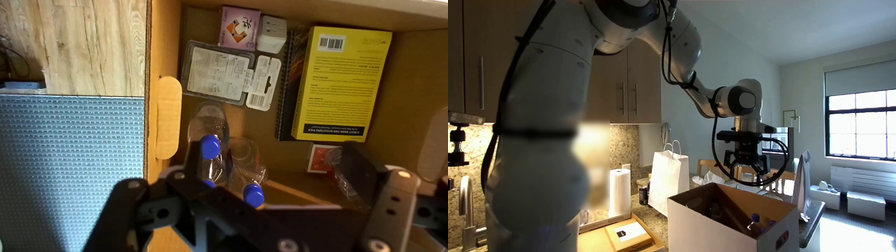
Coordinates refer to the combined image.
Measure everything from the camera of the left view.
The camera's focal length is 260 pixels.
- What's the grasp width for the white adapter at column 271, row 32?
[1] 4.9 centimeters
[2] 2.0 centimeters
[3] 3.1 centimeters
- 1
- What's the spatial distance between the purple cube box at column 239, row 28 and the yellow book at column 339, row 84?
[1] 4.6 centimeters
[2] 9.9 centimeters
[3] 21.2 centimeters
- 3
- The red card deck at column 319, row 158 from the white adapter at column 271, row 32, distance?
[1] 28.0 centimeters
[2] 69.3 centimeters
[3] 109.0 centimeters
[4] 44.0 centimeters
- 1
